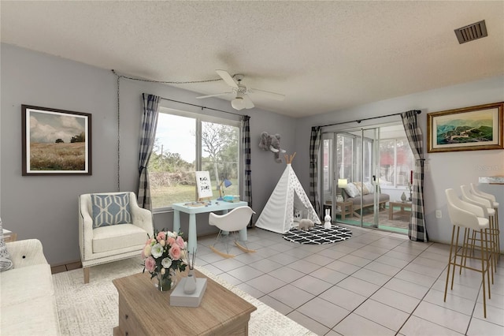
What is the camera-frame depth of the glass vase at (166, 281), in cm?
162.4
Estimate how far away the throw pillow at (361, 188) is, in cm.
540.2
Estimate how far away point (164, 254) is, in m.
1.56
